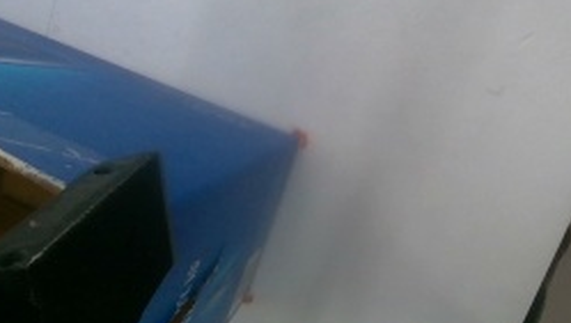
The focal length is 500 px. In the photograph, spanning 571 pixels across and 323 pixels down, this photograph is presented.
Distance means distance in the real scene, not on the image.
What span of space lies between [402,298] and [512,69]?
13.4 cm

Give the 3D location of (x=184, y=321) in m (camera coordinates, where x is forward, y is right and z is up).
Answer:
(0.173, -0.033, -0.054)

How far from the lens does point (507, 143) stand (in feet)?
0.791

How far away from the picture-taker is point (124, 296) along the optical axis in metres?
0.088

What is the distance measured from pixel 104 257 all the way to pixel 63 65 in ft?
0.574

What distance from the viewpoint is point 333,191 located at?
265 millimetres

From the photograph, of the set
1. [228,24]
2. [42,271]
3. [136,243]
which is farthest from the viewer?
[228,24]

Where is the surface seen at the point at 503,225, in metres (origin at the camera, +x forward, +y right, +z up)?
(0.248, 0.113, -0.034)

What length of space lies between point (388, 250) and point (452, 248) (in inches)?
1.34

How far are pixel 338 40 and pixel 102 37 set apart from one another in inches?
5.05

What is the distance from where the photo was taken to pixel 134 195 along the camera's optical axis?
3.53 inches

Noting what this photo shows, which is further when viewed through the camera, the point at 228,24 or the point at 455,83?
the point at 228,24

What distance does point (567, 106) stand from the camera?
232mm

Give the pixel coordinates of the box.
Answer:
(122, 145)

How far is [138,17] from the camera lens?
0.274m

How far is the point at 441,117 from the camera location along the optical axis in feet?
0.809

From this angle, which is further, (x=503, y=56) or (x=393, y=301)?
(x=393, y=301)

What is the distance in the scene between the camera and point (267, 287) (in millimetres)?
283
